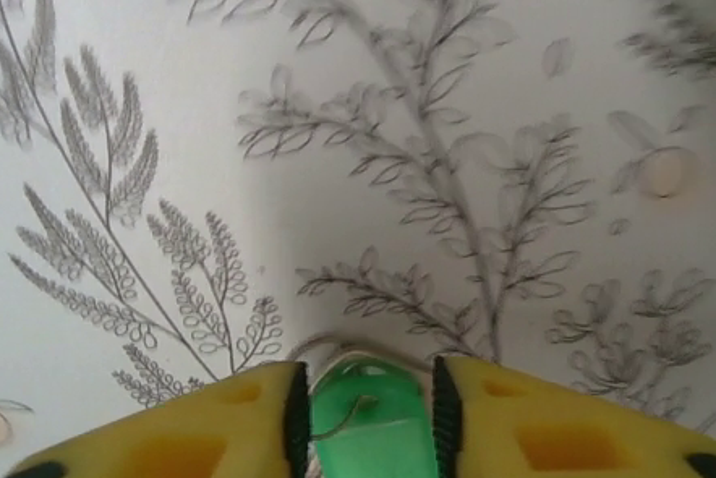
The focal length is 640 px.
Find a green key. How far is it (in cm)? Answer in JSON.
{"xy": [373, 449], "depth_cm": 11.7}
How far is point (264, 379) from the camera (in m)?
0.083
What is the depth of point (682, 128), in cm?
10.1
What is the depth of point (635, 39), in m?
0.095
